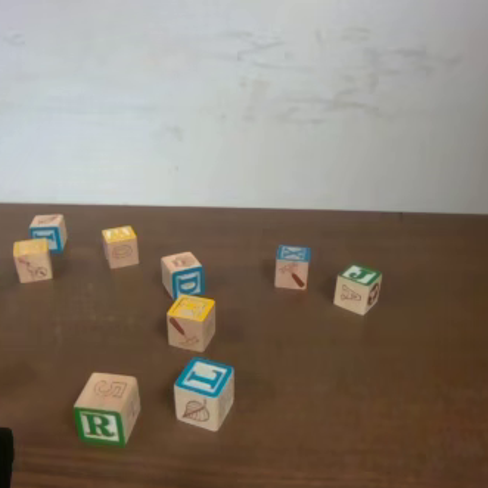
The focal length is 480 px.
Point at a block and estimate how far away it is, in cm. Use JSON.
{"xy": [108, 406], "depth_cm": 28.8}
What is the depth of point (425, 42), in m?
0.526
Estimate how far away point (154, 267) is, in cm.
49.5
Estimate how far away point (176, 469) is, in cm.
28.5
